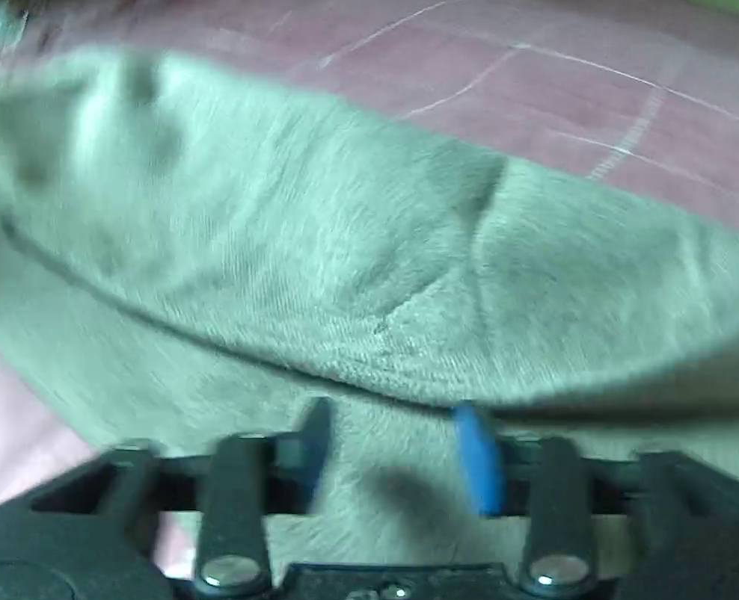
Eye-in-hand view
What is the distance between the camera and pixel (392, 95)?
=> 48.6 cm.
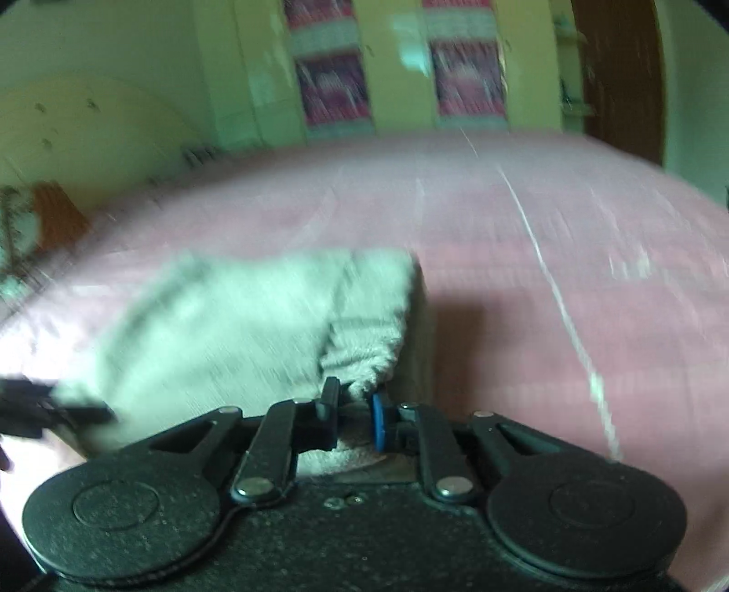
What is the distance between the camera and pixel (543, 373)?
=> 21.4 cm.
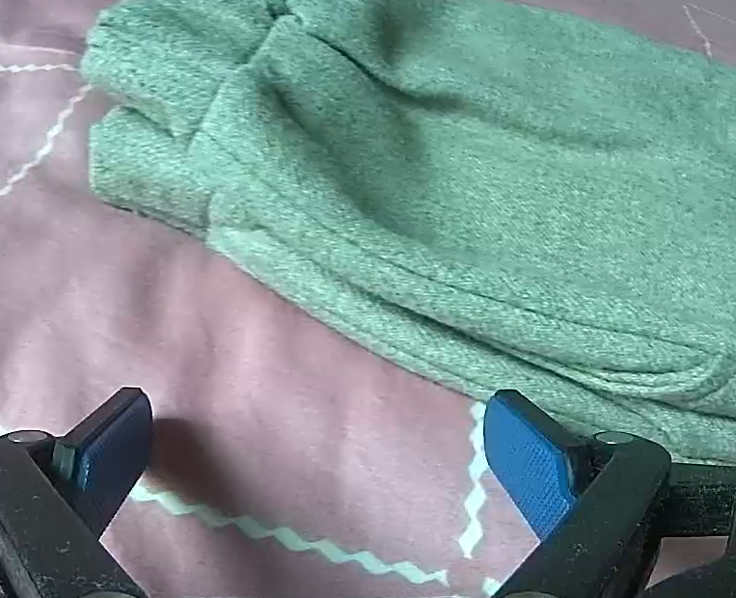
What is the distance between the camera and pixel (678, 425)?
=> 17.7 cm.
